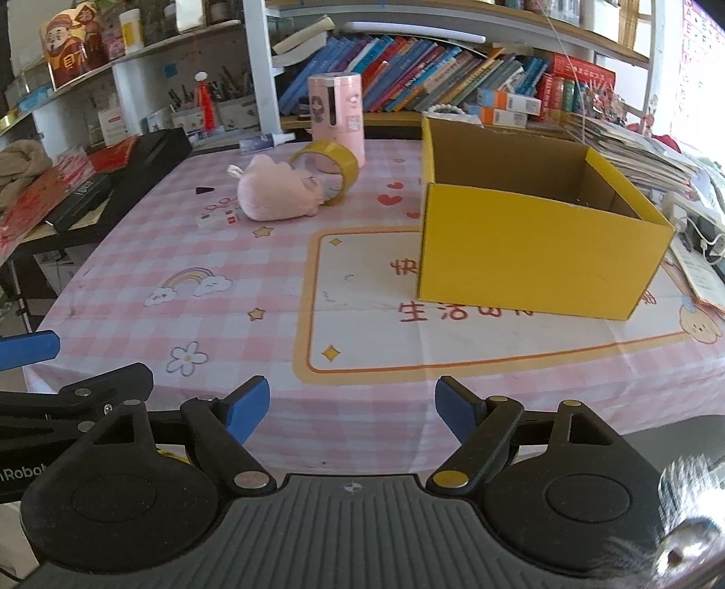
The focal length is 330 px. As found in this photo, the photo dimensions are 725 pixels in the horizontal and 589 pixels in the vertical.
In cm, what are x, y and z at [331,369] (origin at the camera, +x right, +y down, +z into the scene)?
(-1.4, 5.4, 26.1)

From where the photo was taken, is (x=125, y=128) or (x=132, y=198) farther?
(x=125, y=128)

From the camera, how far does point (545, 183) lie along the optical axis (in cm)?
39.3

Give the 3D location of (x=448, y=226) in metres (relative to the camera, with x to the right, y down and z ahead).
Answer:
(0.076, -0.057, 0.248)

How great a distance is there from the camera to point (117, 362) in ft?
0.88

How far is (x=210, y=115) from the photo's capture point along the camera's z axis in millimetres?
625

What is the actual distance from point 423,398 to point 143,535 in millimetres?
224

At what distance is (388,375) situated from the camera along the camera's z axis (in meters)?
0.25

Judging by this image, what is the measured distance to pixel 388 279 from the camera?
0.33 m

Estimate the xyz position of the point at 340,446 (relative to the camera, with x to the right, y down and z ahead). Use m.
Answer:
(-0.008, 0.123, 0.267)

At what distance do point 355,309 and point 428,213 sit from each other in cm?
11.0

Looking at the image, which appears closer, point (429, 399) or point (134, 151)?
point (429, 399)

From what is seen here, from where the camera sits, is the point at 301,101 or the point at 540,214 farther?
the point at 301,101

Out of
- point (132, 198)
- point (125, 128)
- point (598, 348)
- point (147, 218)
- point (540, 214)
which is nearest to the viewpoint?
point (540, 214)

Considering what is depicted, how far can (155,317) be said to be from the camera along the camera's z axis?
0.31 m

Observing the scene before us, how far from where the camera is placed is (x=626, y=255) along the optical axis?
0.22 meters

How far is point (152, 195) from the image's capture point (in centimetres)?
54.2

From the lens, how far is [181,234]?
42.5cm

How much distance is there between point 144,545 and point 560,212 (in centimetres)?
28.4

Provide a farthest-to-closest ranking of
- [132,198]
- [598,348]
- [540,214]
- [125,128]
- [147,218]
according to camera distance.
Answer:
[125,128]
[132,198]
[147,218]
[598,348]
[540,214]

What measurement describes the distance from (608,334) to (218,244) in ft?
1.49

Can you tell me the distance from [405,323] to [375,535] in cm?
25.5

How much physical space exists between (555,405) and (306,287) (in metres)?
0.26
